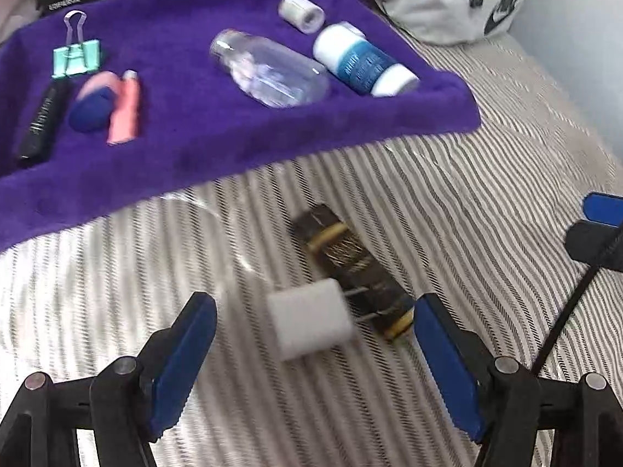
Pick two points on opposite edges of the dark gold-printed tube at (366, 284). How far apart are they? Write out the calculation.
True span ≈ 7.6 cm
Endpoints: (302, 213), (407, 329)
Apparent span = √((407 - 302)² + (329 - 213)²) = 156 px
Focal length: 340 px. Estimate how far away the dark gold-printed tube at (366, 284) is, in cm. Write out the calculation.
Depth = focal length · true span / apparent span = 340 · 7.6 / 156 = 16.6 cm
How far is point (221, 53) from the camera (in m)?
0.202
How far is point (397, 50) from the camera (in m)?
0.241
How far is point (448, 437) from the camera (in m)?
0.124
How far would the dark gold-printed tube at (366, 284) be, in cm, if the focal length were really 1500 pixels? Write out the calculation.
Depth = focal length · true span / apparent span = 1500 · 7.6 / 156 = 73.1 cm
